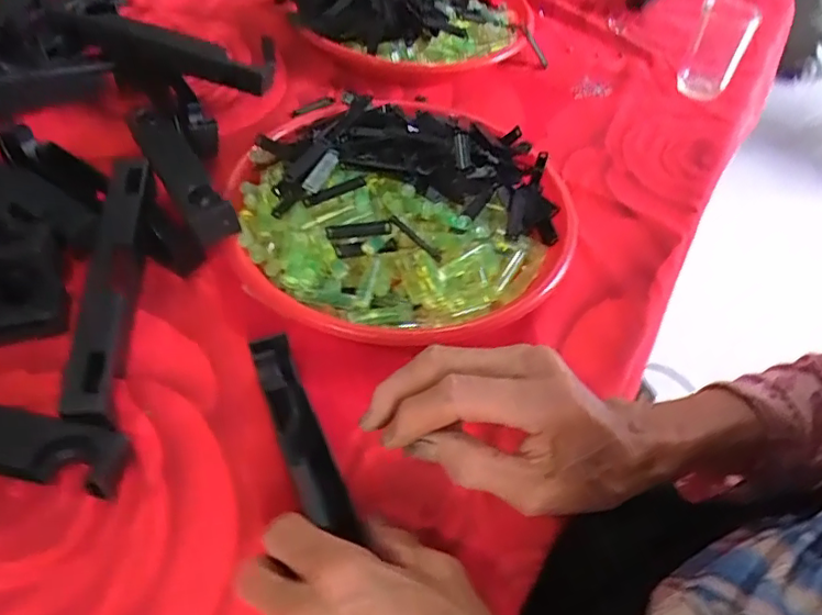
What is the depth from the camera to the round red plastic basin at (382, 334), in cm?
45.2
